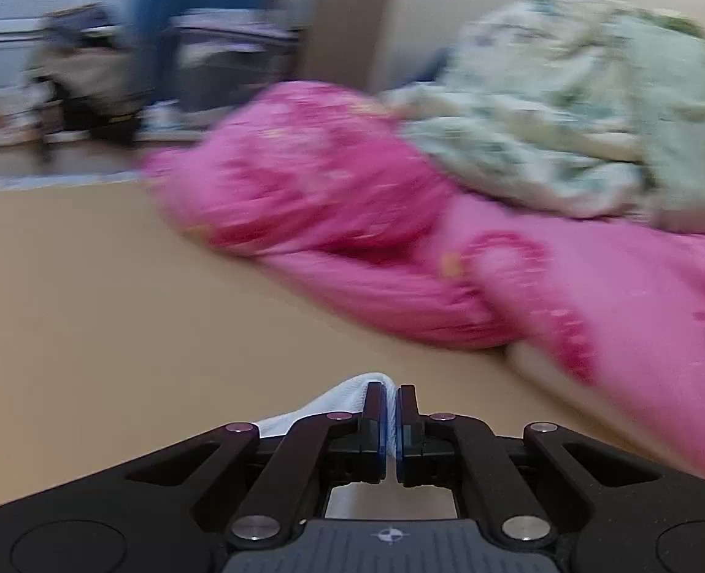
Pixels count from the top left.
Q1. Compared to pixel (610, 204), how much farther from the lens is pixel (489, 39)? Measure in inches. Just the number.
A1. 13.9

Q2. Is pixel (338, 379) less than 40 inches out from the lens? Answer yes or no.
A2. Yes

Q3. Could you work out the distance between pixel (489, 39) and pixel (610, 204)? Measure in inches. Just the number.
A3. 23.7

Q4. Pixel (338, 379) is how far from pixel (254, 329)? Measure in inches. Just the number.
A4. 5.8

Q5. Order pixel (77, 152) and pixel (342, 272) by distance to the camera: which is closest?
A5. pixel (342, 272)

Q6. need distance pixel (475, 379) to pixel (342, 272)
Measure in inches. Just the number.
A6. 10.4

Q7. Estimate the camera's range to pixel (475, 379). Measure in inches. Just the number.
A7. 25.0

Q8. Give me the range from the camera to pixel (254, 329). Measure in inches. Just the number.
A8. 25.3

